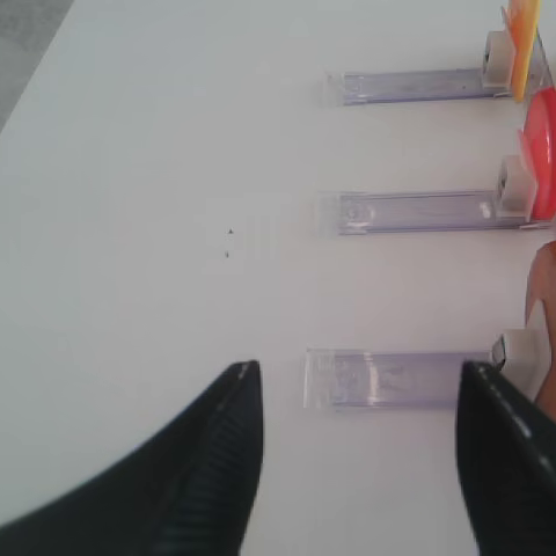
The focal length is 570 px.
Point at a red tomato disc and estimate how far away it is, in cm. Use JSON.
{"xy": [546, 130], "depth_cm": 34.4}
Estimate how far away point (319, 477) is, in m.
0.302
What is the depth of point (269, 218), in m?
0.408
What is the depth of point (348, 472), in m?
0.302
